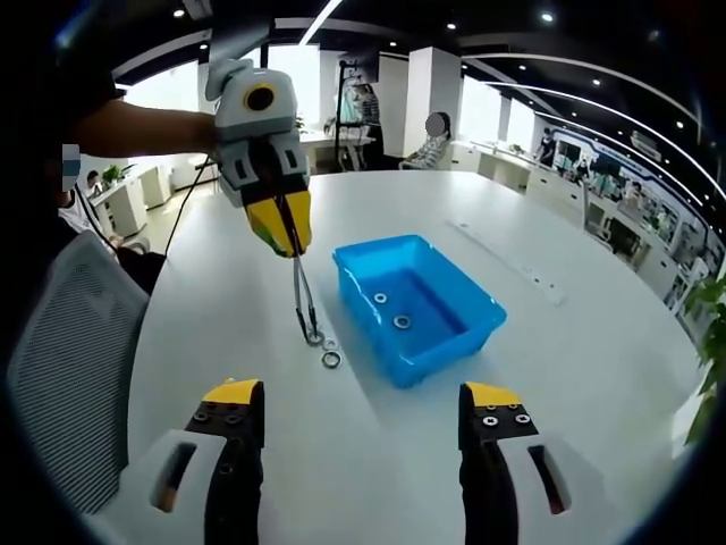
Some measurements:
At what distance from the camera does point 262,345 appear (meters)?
0.221

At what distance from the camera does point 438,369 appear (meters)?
0.203

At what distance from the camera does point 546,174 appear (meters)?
1.747

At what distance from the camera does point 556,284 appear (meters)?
0.325

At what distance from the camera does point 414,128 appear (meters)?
3.623

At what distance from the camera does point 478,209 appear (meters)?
0.572

